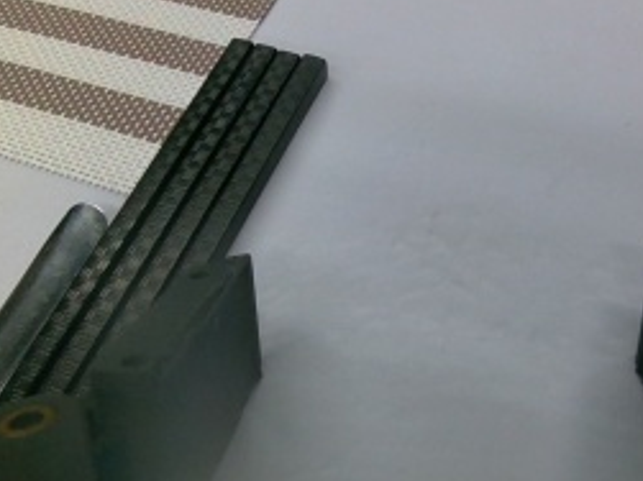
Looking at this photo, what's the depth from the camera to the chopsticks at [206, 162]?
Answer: 0.126 m.
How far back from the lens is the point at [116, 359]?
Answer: 0.065 m.
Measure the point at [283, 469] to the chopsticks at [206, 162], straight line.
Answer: 0.066 m.
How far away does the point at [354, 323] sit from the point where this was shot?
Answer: 0.108 m.
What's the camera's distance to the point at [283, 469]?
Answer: 0.096 m.
